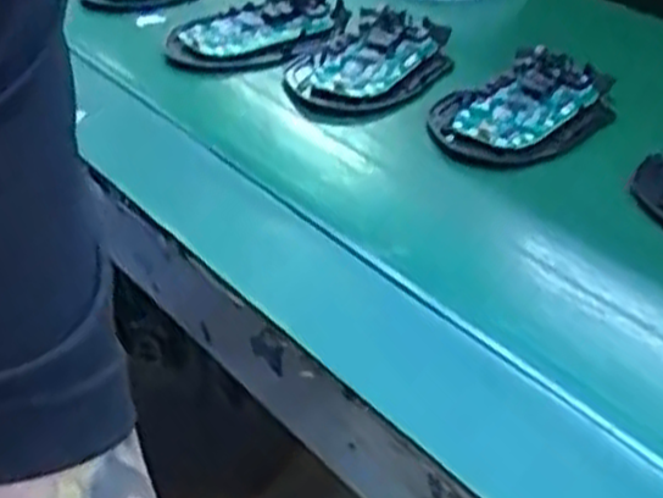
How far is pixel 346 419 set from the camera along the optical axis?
33.8 cm

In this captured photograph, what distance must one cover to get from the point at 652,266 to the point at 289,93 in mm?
210

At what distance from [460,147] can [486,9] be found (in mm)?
275

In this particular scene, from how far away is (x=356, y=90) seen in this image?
19.34 inches

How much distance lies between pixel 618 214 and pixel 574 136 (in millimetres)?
54

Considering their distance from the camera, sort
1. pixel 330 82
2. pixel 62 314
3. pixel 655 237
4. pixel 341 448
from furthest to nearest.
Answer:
pixel 330 82, pixel 655 237, pixel 341 448, pixel 62 314

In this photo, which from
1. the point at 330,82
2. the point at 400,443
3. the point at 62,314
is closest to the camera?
the point at 62,314

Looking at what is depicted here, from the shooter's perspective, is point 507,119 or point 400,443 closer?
point 400,443

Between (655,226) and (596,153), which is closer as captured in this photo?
(655,226)

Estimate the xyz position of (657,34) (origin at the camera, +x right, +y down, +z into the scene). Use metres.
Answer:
(0.191, -0.126, 0.549)

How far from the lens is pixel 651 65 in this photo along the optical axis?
504 mm

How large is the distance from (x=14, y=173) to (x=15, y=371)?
50mm

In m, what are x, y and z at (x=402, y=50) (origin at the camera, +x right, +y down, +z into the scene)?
(0.040, -0.112, 0.535)

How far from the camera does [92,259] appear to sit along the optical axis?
262 mm

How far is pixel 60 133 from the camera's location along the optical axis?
0.255 metres

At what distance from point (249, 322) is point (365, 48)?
0.220 metres

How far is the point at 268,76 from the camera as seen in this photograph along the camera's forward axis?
1.716ft

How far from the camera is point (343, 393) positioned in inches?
13.07

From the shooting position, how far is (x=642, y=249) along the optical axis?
402 millimetres

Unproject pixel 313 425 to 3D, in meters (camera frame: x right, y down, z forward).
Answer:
(-0.007, 0.067, 0.363)

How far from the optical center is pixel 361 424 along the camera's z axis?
0.330 meters

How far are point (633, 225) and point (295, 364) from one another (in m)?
0.165

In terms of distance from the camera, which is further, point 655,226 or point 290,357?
point 655,226
